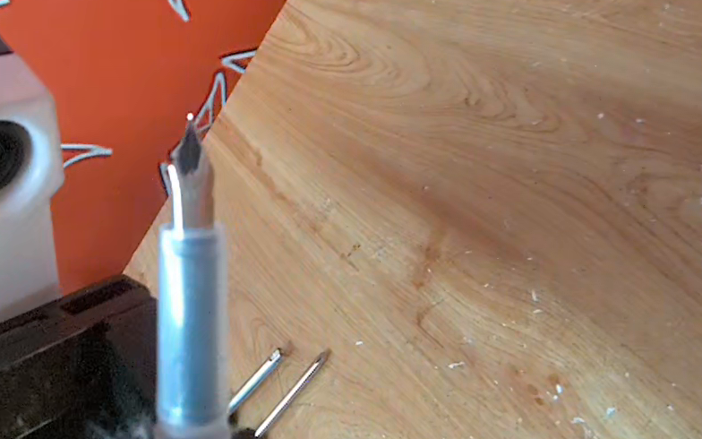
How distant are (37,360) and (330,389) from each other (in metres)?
0.283

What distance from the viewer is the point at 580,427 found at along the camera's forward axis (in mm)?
312

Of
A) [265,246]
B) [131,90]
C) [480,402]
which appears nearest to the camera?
[480,402]

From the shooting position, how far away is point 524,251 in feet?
1.166

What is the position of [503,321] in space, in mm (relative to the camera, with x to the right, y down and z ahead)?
(72, 45, 349)

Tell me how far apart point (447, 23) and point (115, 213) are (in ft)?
1.378

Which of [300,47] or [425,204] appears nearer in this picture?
[425,204]

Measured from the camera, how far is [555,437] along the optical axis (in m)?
0.316

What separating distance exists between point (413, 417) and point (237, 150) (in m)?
0.300

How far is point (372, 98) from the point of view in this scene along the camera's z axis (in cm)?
47.7

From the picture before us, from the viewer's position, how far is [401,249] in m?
0.407

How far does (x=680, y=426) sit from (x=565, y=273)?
73mm

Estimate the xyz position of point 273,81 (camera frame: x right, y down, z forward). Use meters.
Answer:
(-0.077, -0.127, 0.578)

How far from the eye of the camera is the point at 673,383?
0.295m

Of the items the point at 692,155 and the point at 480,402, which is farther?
the point at 480,402

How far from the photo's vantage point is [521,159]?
0.374 meters

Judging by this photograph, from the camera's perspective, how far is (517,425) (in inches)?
12.94
